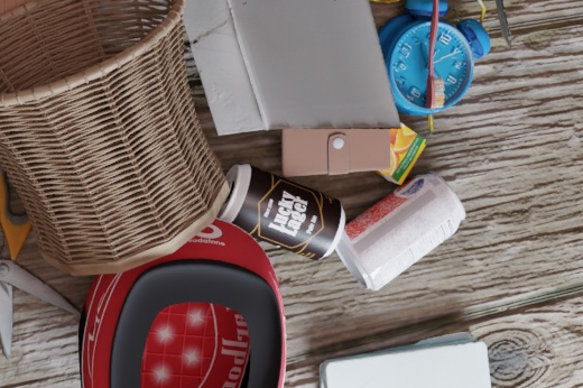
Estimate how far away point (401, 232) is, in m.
1.104
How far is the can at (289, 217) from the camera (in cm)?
110.1
